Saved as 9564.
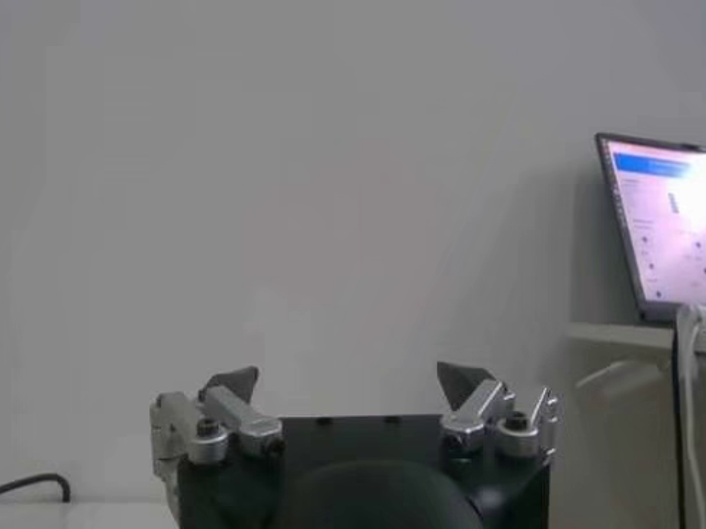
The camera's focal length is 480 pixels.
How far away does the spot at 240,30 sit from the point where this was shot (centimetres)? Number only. 57.6
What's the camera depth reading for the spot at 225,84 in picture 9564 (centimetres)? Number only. 57.0
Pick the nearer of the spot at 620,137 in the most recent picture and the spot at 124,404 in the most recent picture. spot at 124,404 in the most recent picture
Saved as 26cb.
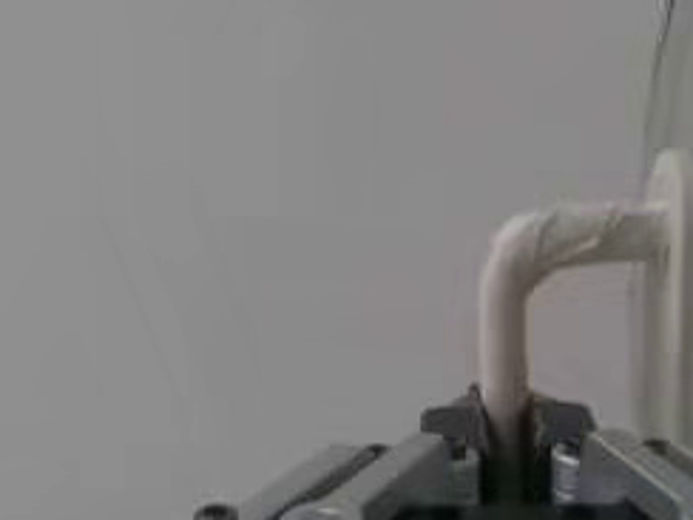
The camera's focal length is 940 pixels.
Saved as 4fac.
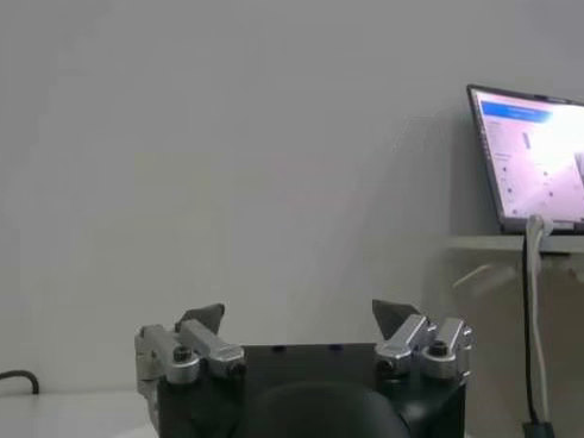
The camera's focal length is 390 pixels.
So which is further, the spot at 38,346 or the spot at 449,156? spot at 449,156
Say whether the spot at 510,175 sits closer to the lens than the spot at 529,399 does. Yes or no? No.
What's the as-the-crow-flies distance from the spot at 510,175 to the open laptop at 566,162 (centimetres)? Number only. 13.3
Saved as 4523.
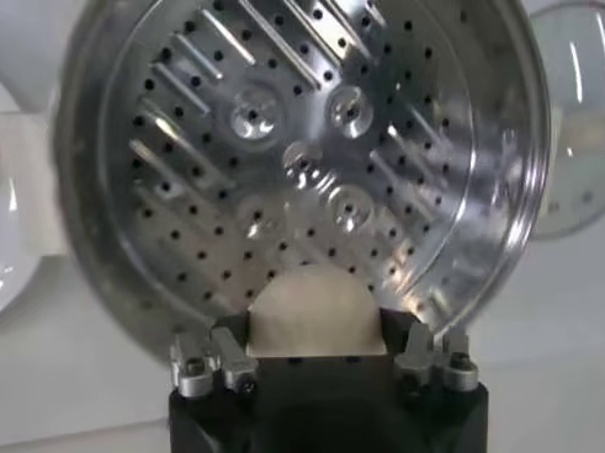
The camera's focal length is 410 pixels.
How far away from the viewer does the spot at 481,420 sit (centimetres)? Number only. 14.0
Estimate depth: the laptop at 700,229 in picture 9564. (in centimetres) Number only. 62.1
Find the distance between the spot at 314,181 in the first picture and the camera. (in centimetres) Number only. 59.2
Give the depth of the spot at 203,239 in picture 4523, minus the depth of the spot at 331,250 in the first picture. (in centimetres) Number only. -28.6
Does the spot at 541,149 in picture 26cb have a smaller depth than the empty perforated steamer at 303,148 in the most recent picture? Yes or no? No.
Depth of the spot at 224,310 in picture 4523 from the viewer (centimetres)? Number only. 32.2
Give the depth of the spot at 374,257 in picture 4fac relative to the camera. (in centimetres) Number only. 64.3
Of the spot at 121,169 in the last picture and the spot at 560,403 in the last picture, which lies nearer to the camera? spot at 121,169 in the last picture
